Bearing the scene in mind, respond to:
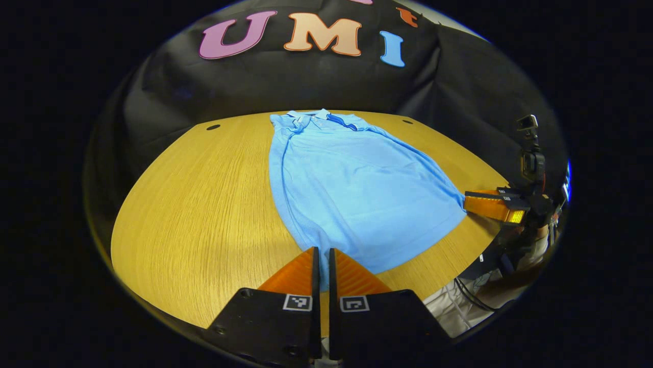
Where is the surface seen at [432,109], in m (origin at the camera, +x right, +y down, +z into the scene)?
(0.591, -0.495, 0.663)

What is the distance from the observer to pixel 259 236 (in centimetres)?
16.0

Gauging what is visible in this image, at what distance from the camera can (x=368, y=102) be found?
677 mm

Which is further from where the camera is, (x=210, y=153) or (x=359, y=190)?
(x=210, y=153)

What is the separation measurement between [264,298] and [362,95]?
0.83 m

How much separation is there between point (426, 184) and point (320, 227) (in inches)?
8.32

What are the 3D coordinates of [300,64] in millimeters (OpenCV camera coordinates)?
(-101, -553, 465)

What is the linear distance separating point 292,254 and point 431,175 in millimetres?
294

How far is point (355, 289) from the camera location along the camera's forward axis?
8.2 centimetres

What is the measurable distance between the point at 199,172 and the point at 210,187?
0.253 ft

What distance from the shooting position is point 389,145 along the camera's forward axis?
368 mm

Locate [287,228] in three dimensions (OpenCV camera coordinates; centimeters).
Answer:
(-4.3, 5.1, 17.2)

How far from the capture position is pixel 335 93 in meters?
0.61

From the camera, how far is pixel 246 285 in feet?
0.37

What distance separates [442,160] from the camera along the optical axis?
0.34m

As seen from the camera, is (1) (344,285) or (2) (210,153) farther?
(2) (210,153)

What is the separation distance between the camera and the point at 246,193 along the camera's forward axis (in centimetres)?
20.9

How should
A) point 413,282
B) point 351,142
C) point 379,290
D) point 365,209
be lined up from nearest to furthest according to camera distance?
point 379,290 < point 413,282 < point 365,209 < point 351,142

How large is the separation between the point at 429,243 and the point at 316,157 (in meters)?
0.24

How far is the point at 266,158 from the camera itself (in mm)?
286

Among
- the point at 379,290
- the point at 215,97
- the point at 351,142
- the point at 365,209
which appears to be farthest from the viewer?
the point at 215,97

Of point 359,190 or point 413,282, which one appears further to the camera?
point 359,190

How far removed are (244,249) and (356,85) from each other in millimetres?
780
